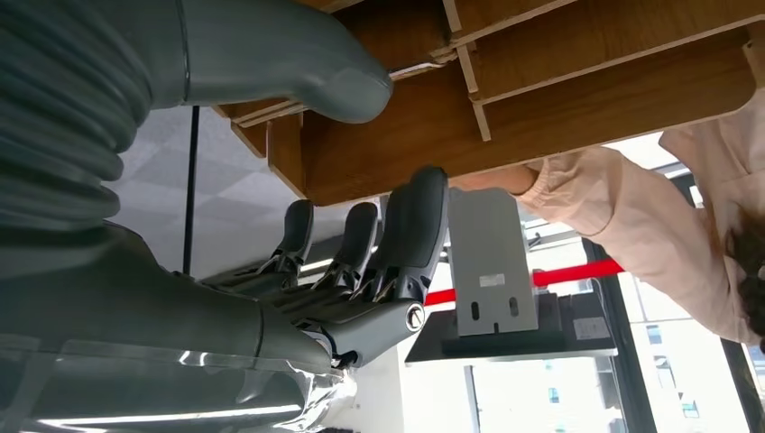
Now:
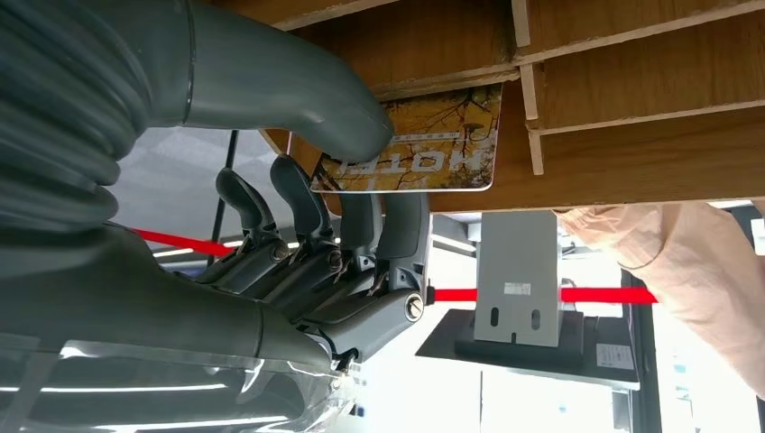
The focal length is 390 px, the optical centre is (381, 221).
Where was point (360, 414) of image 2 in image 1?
out of view
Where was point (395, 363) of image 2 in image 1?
[387, 381]
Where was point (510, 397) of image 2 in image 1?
[504, 393]
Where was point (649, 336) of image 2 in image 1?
[621, 310]
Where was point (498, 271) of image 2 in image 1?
[472, 266]
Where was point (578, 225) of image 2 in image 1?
[536, 204]
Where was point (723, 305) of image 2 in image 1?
[670, 256]
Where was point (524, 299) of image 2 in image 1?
[500, 289]
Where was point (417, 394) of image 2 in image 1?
[413, 408]
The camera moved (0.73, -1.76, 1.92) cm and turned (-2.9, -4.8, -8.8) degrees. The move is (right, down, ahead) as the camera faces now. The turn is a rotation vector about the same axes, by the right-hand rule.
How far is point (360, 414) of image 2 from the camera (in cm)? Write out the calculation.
Match in image 1: out of view, so can't triangulate
Depth by eye ≈ 312.1 cm
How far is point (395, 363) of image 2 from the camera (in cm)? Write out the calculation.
Match in image 1: (387, 381)
Lens distortion: small
Without the rotation = (387, 381) rotated by (2.9, 4.8, 8.8) degrees = (397, 360)
Disparity in y = 360 - 363 = -3 px, too small to triangulate
Depth by eye ≈ 303.6 cm
